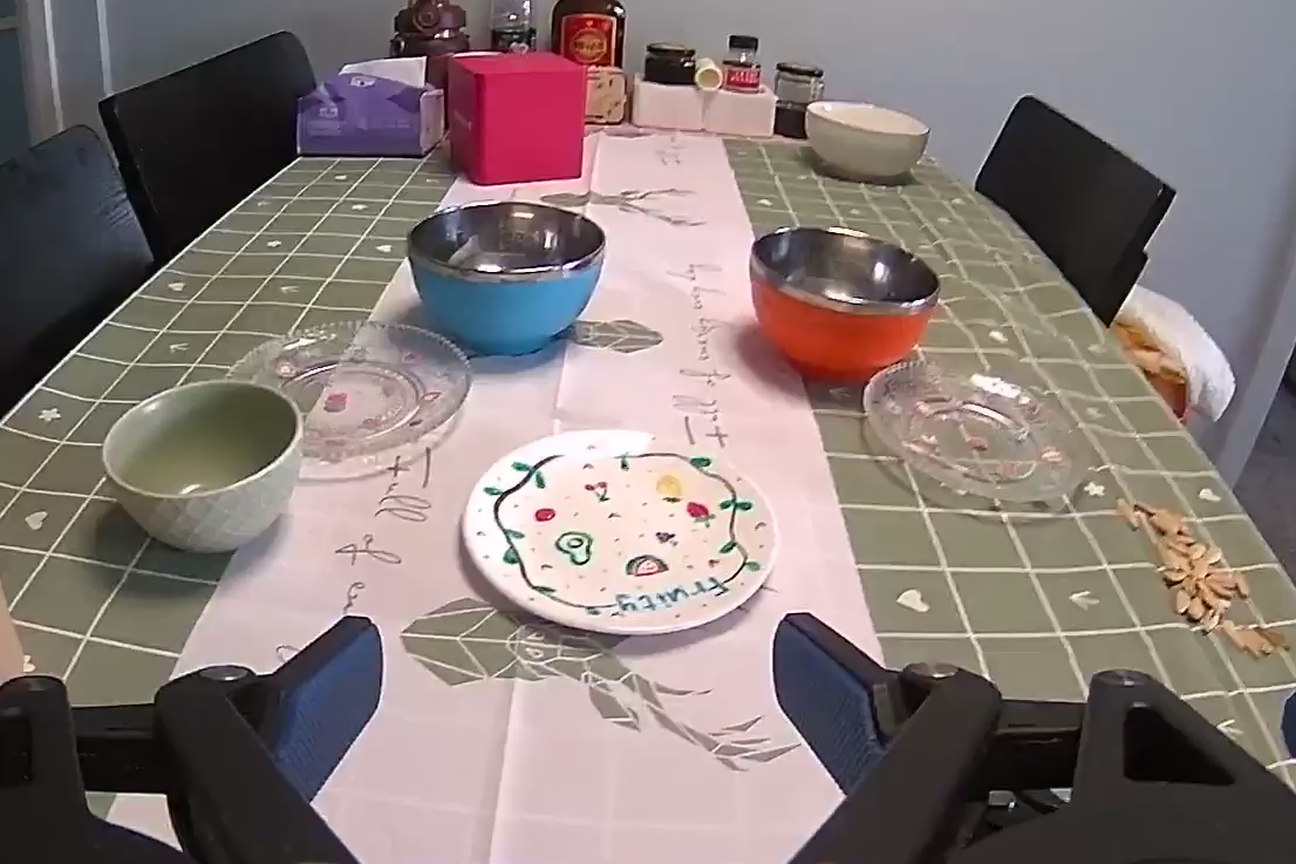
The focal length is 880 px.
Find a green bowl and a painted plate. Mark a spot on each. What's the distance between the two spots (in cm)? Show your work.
Green bowl: at (197, 462), depth ≈ 41.7 cm
Painted plate: at (620, 531), depth ≈ 41.1 cm
Difference across the image ≈ 21.6 cm
Depth difference = 41.7 - 41.1 = 0.6 cm
Total distance = √(difference across the image² + depth difference²) = √(21.6² + 0.6²) = 21.6 cm
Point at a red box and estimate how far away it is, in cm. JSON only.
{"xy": [516, 108], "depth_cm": 82.4}
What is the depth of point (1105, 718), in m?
0.080
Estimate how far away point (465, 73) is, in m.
0.830
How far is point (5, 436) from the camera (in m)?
0.450
